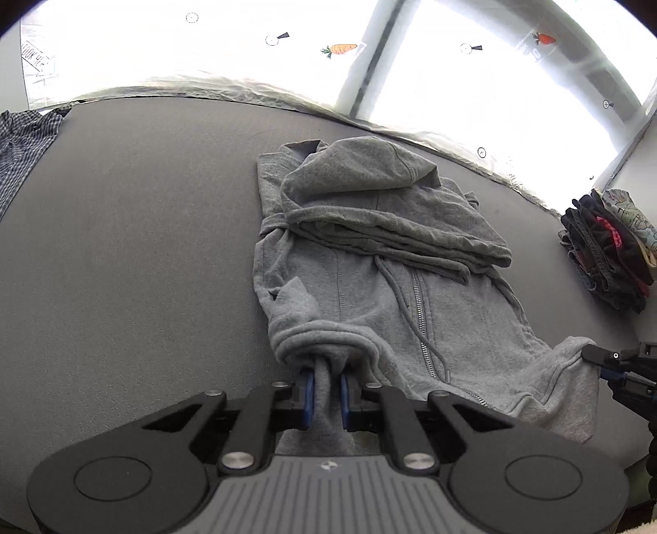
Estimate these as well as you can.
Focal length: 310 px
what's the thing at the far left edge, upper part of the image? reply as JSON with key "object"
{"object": "dark checked cloth"}
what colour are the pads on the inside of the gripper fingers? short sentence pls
The pads on the gripper fingers are blue.
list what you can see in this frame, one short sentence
A grey zip-up hoodie on a grey surface, a pile of folded clothes, a checked cloth, a pale sheet with carrot pictures, and black gripper parts.
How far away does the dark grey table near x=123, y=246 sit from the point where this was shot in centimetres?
25.9 cm
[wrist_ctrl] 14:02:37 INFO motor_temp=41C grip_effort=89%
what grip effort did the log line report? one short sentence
The log reported a grip effort of 89%.
